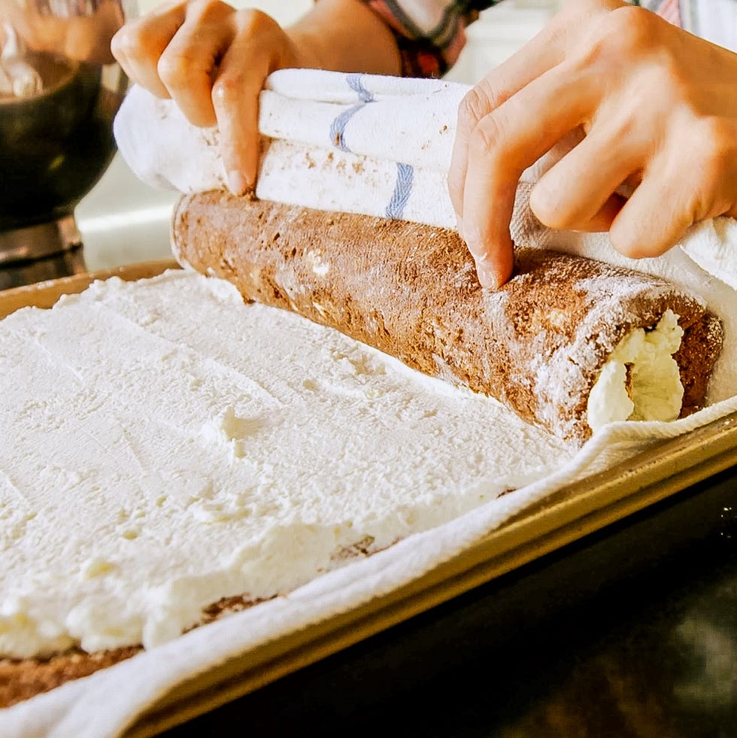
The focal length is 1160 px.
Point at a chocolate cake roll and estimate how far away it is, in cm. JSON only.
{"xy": [458, 323], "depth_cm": 52.9}
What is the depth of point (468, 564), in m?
0.395
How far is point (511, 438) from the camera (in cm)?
49.4
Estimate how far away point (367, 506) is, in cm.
44.8
